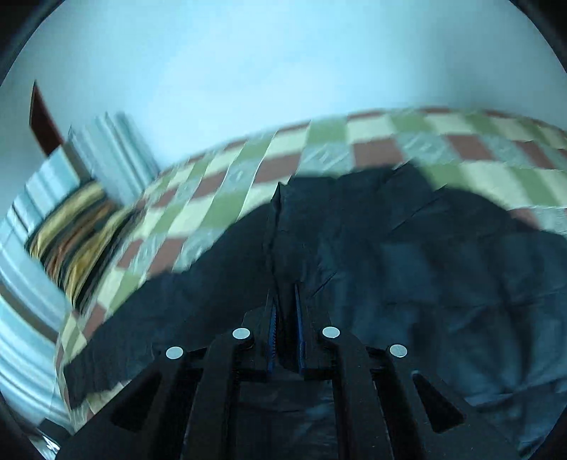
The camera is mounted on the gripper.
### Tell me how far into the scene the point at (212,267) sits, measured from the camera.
27.6 centimeters

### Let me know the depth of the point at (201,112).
64.3 centimeters

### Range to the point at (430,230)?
19.4 centimeters

